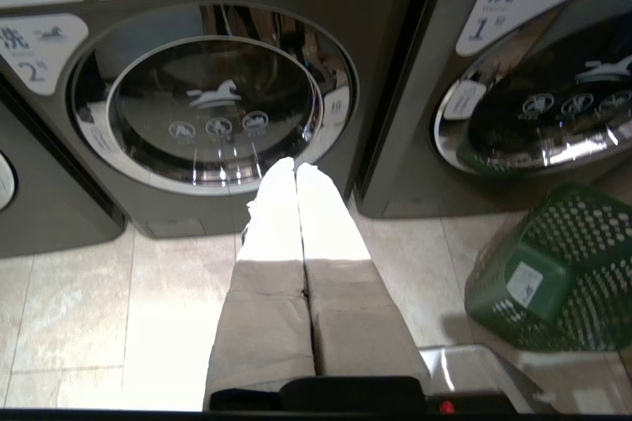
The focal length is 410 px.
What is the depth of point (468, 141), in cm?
87.6
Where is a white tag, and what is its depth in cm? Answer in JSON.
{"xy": [36, 41], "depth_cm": 58.2}
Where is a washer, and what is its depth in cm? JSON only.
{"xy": [520, 110], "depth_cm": 80.4}
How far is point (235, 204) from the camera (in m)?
1.099
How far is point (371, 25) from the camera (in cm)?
63.1
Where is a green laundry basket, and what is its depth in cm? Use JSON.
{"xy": [558, 287], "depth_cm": 116.5}
